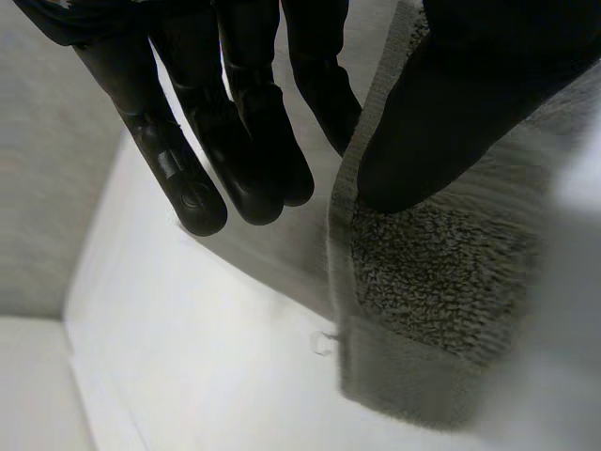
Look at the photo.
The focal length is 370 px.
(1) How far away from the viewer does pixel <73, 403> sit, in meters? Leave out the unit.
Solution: 0.470
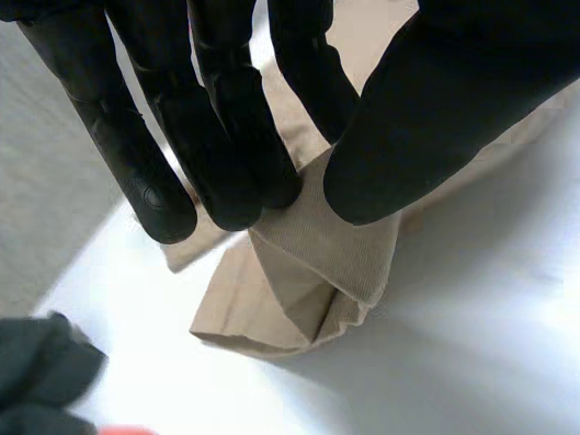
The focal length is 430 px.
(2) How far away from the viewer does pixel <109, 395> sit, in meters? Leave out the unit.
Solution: 0.364
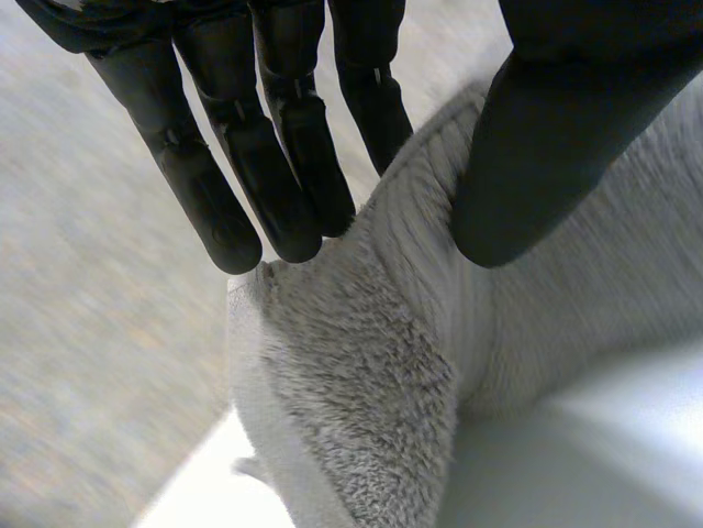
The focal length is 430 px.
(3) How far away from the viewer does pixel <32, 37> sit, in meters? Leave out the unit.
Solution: 0.473
